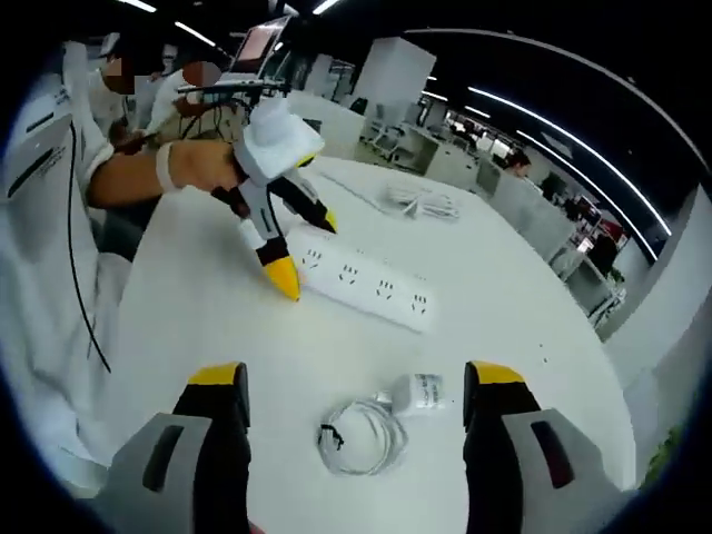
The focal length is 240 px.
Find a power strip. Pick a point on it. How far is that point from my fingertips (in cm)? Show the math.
Where the fingertips would meet: at (375, 361), depth ≈ 12.8 cm
Power strip: at (332, 269), depth ≈ 26.7 cm
Forward = object depth - fingertip depth = 26.7 - 12.8 = 13.9 cm
Right of the fingertips ≈ -3.8 cm
Down from the fingertips ≈ -5.1 cm
Distance = sqrt(forward^2 + right^2 + down^2) = sqrt(13.9^2 + (-3.8)^2 + (-5.1)^2) = 15.3 cm
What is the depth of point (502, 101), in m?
3.261
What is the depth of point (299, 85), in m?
3.983
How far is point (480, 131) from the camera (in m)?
3.983
